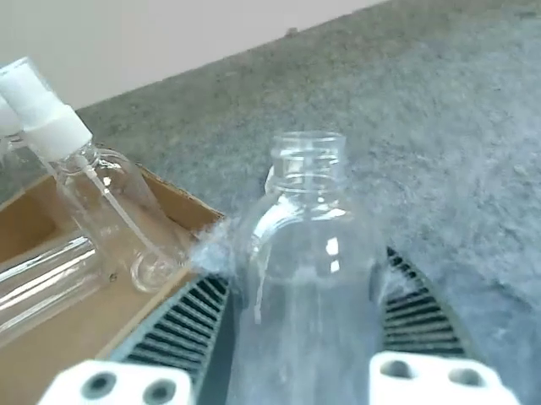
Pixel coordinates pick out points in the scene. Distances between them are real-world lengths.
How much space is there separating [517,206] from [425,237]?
0.065m

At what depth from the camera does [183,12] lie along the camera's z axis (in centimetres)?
39.0

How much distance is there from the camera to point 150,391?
0.241 feet

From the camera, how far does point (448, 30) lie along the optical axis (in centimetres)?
40.2

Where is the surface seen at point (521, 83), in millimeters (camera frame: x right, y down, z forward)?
(217, -103, 330)

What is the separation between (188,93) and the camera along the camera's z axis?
1.305 ft

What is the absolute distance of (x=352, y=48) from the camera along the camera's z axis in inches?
15.99

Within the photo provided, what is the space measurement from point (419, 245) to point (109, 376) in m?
0.207

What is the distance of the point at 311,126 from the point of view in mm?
333

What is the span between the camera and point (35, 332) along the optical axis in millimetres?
239

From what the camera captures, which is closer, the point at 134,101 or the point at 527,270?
the point at 527,270

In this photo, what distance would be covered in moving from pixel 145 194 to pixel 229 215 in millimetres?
78

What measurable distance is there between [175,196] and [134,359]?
0.180m

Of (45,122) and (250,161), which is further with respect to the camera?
(250,161)

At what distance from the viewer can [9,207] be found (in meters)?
0.260

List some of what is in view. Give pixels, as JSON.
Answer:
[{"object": "open bottle", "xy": [306, 219]}]

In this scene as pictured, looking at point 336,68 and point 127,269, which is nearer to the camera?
point 127,269

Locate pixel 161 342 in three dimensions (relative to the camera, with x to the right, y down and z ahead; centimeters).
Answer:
(-2.6, 3.3, 9.1)
